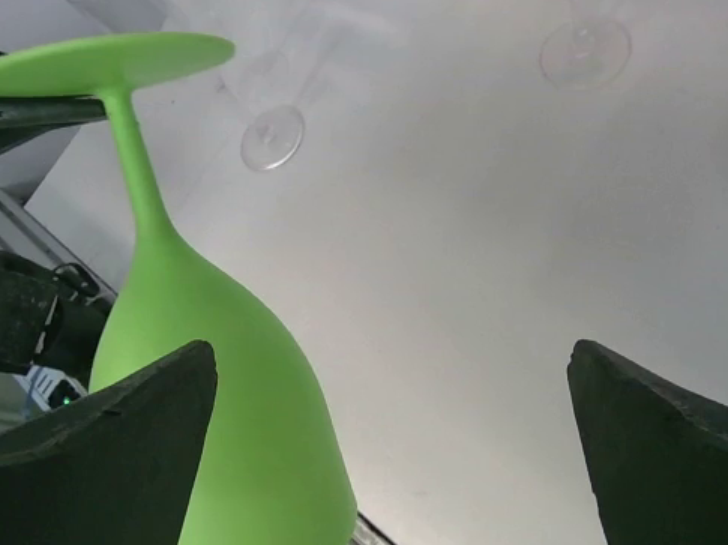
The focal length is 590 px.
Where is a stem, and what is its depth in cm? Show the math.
Location: (150, 216)
Opposite edges: (117, 89), (155, 232)
Apparent size = √((155 - 117)² + (232 - 89)²) = 148 px
True size ≈ 4.3 cm
Depth = focal length · true size / apparent size = 590 · 4.3 / 148 = 17.1 cm
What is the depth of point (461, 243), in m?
0.45
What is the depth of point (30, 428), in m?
0.09
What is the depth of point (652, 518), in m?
0.10
